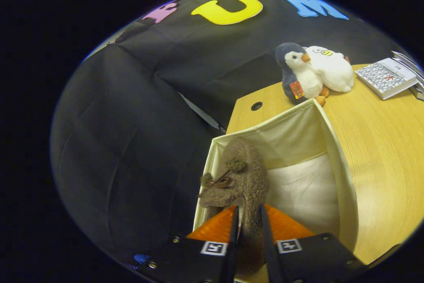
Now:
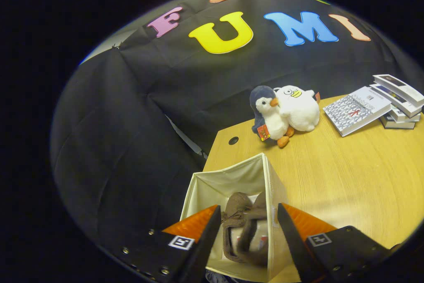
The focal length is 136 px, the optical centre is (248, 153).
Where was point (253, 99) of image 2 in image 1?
[280, 54]
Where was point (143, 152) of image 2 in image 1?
[155, 132]
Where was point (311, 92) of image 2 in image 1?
[340, 54]
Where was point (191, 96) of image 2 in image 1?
[202, 67]
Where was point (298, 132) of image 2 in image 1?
[334, 93]
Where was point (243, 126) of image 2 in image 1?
[266, 91]
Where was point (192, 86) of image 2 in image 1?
[202, 56]
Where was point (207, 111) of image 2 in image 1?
[222, 80]
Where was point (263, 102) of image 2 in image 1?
[294, 57]
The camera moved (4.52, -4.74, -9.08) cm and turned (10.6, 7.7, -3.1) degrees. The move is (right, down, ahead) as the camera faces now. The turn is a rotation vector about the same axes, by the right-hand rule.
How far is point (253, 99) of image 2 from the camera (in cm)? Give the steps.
Match in image 1: (280, 54)
Lens distortion: too large to triangulate
Depth: about 40.7 cm
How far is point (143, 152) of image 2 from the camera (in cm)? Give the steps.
Match in image 1: (155, 132)
Lens distortion: too large to triangulate
Depth: about 67.1 cm
